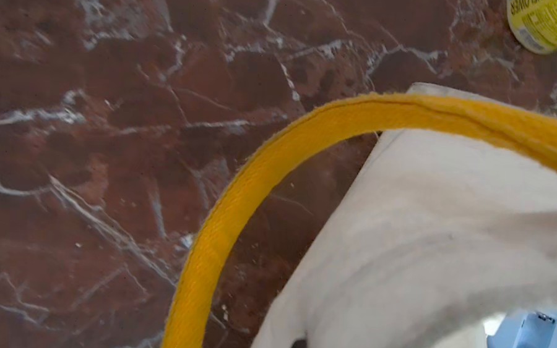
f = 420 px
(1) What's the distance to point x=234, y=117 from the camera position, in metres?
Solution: I'd say 0.299 m.
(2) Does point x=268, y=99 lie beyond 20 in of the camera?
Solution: nope
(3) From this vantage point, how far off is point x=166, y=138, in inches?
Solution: It's about 11.4 in away.
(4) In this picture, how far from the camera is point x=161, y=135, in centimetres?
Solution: About 28.8 cm from the camera.
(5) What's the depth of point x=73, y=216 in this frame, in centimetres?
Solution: Approximately 27.7 cm.
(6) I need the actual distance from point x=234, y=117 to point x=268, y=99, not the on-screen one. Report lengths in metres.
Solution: It comes to 0.027 m.
